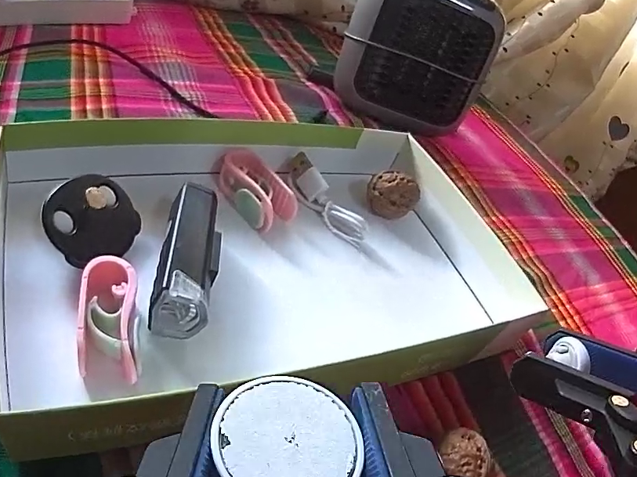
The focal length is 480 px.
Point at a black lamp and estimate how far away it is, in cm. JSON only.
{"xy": [186, 258], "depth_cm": 17.7}
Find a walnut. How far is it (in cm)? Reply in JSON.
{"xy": [465, 453], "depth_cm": 16.3}
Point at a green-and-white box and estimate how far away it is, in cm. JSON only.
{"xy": [301, 317], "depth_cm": 21.2}
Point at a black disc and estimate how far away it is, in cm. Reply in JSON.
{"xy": [88, 216], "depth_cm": 18.5}
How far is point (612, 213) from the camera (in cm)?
92.3
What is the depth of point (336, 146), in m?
0.278
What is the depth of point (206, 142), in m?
0.241
